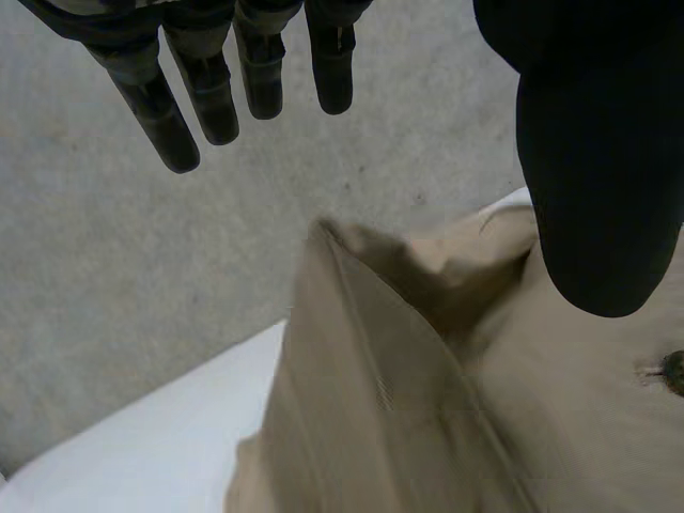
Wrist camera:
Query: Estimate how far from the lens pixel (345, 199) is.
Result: 72.0 centimetres.
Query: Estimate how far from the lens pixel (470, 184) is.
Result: 78.9 centimetres.
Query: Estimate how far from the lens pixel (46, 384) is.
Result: 62.5 centimetres.
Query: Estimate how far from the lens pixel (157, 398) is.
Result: 64.1 centimetres.
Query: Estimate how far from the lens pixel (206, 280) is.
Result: 67.1 centimetres.
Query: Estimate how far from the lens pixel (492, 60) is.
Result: 76.3 centimetres.
